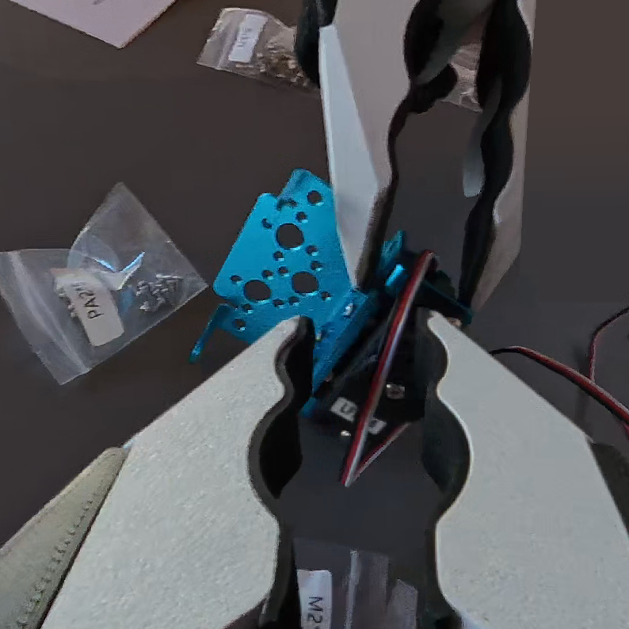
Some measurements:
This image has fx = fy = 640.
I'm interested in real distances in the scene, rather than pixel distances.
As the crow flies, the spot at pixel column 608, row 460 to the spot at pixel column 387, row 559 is 0.099 m.
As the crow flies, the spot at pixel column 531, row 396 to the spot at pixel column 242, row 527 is 0.052 m.
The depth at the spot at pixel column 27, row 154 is 0.243 m.
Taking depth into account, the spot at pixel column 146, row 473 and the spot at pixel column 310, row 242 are 0.100 m apart.
